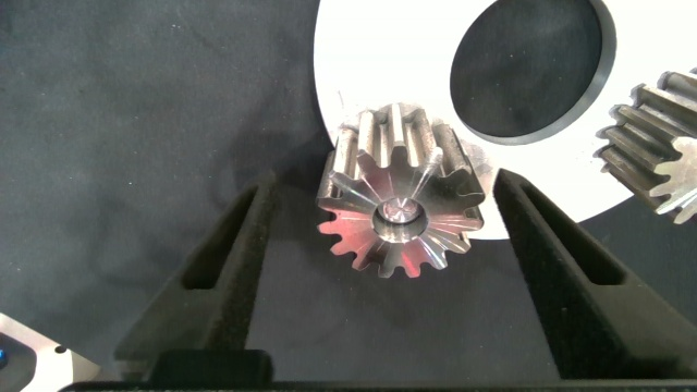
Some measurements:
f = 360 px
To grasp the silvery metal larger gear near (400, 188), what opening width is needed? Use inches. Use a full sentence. Side to side, the width of the silvery metal larger gear near (400, 188) is about 1.8 inches.
